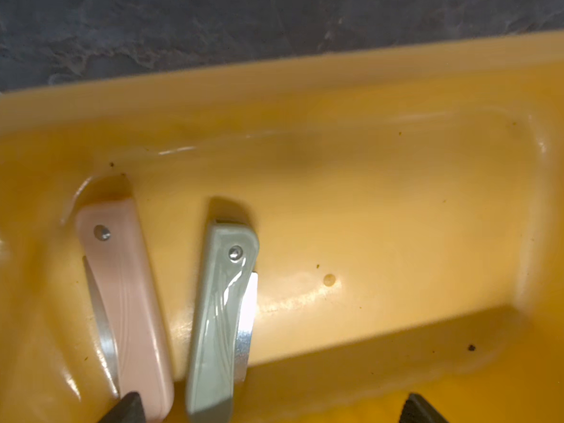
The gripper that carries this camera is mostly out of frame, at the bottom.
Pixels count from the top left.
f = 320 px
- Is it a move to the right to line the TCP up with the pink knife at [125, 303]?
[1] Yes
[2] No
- 2
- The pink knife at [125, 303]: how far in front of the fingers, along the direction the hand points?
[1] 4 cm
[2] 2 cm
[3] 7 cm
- 1
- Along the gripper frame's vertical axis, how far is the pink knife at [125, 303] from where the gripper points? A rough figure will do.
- 1 cm up
